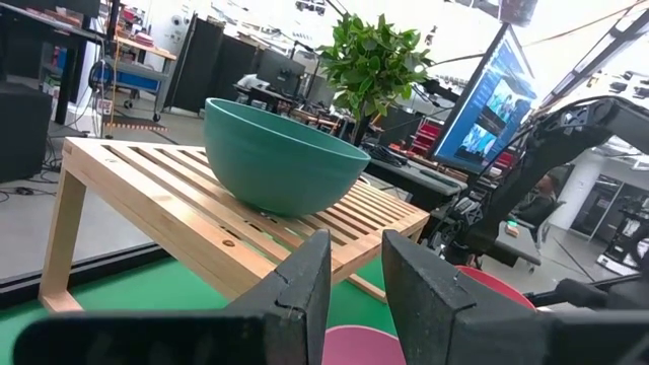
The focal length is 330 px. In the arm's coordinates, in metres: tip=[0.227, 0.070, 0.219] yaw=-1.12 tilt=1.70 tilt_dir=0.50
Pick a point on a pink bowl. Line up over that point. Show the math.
Pink bowl: at (359, 345)
Where the gripper would land: below the picture
Error right in the picture ≈ 0.086 m
Error up in the picture ≈ 0.186 m
Picture right, in the arm's axes = (cos(yaw), sin(yaw)) = (cos(-1.12), sin(-1.12)) = (0.436, -0.900)
Picture up, in the arm's axes = (-sin(yaw), cos(yaw)) = (0.900, 0.436)
Move = error right * picture right + error up * picture up = 0.086 * (0.436, -0.900) + 0.186 * (0.900, 0.436) = (0.205, 0.004) m
Goal = tip + move = (0.227, 0.070) + (0.205, 0.004) = (0.432, 0.074) m
Distance to move = sqrt(0.205^2 + 0.004^2) = 0.205 m
Lined up before moving (within 0.02 m)? 0.205 >= 0.02, so no
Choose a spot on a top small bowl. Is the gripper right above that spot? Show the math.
Top small bowl: at (287, 167)
Where the gripper would land: below the picture
Error right in the picture ≈ -0.038 m
Error up in the picture ≈ 0.123 m
Picture right, in the arm's axes = (cos(yaw), sin(yaw)) = (cos(-1.12), sin(-1.12)) = (0.436, -0.900)
Picture up, in the arm's axes = (-sin(yaw), cos(yaw)) = (0.900, 0.436)
Move = error right * picture right + error up * picture up = -0.038 * (0.436, -0.900) + 0.123 * (0.900, 0.436) = (0.094, 0.088) m
Goal = tip + move = (0.227, 0.070) + (0.094, 0.088) = (0.321, 0.158) m
Distance to move = sqrt(0.094^2 + 0.088^2) = 0.129 m
Lined up (within 0.02 m)? 0.129 >= 0.02, so no
